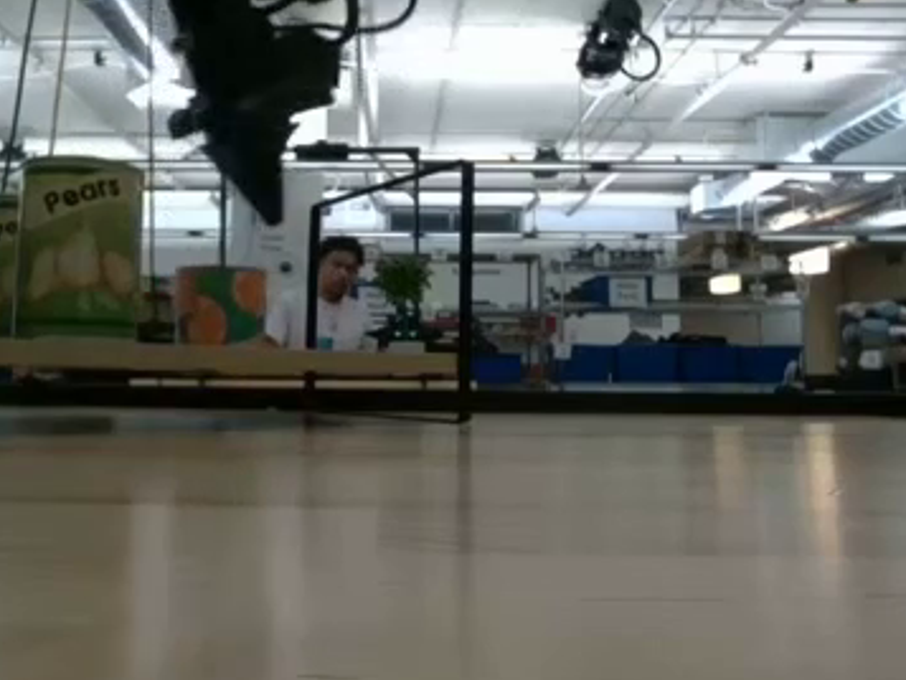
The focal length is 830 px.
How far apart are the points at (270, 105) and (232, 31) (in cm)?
8.5
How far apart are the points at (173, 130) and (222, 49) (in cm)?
10.7
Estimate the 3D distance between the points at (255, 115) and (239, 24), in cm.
9.2
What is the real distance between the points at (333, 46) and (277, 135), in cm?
8.0
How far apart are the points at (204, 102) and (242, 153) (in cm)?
4.4
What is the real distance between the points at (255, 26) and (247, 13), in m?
0.010
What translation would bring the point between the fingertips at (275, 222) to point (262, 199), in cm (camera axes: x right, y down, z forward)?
-0.7, -1.5, -1.8
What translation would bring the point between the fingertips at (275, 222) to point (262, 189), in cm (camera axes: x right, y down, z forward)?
-0.7, -2.2, -2.1
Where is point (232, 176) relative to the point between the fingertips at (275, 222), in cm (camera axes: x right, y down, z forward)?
-3.0, -3.2, -1.6
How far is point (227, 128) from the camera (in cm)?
61.0
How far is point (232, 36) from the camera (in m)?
0.562
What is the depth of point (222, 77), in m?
0.566
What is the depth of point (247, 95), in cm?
51.5
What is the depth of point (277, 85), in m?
0.514
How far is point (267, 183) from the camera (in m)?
0.602
